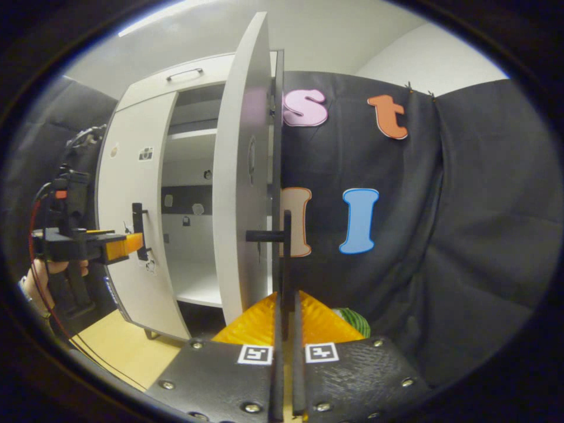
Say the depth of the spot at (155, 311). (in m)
0.345 m
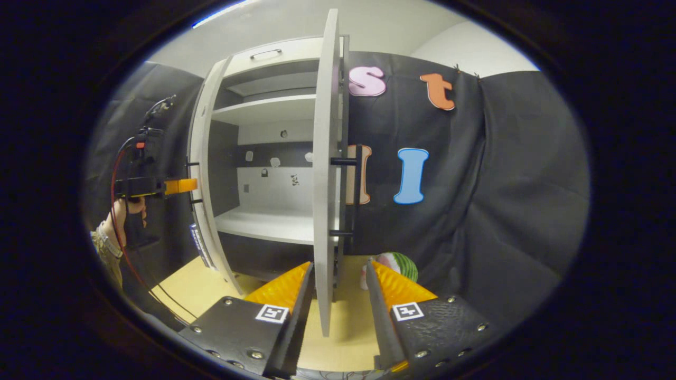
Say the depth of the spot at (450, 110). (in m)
0.512 m
